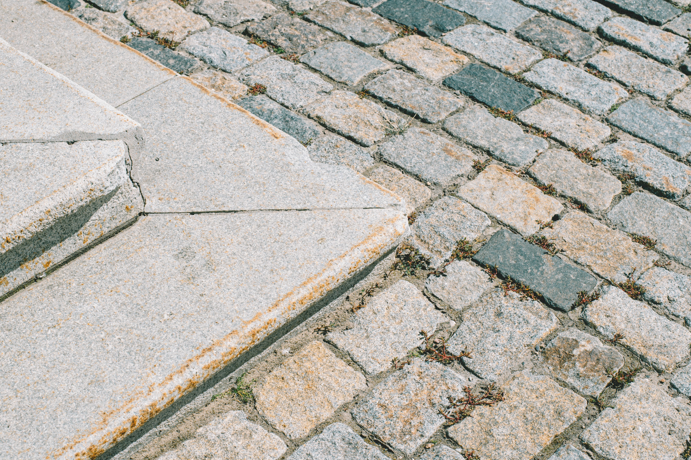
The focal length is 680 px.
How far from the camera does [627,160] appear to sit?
11.5 ft

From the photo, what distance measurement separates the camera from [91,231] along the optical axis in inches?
102

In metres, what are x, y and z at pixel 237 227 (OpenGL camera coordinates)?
(-0.44, 0.01, -2.74)

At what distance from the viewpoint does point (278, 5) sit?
450 cm

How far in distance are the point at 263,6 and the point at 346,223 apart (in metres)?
2.28

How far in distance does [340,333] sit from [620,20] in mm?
3103

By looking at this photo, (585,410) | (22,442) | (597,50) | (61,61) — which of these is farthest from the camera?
(597,50)

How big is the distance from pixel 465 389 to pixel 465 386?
0.02 meters

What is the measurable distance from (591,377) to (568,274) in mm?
530

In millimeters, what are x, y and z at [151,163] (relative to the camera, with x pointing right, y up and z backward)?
(-852, 291, -2965)

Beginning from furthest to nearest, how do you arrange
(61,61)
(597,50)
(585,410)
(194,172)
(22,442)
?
(597,50), (61,61), (194,172), (585,410), (22,442)

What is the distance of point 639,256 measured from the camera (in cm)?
306

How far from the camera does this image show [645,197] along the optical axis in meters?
3.34

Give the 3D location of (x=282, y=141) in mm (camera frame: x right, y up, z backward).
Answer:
(-296, 416, -3180)

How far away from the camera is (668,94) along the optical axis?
3937 mm

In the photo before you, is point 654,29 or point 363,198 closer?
point 363,198

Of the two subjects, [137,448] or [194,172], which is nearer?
[137,448]

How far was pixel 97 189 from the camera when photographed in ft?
8.25

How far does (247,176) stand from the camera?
116 inches

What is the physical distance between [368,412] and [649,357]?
3.74 ft

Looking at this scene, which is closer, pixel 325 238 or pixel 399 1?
pixel 325 238

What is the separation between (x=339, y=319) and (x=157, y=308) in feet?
2.41

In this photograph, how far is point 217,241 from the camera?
269 cm
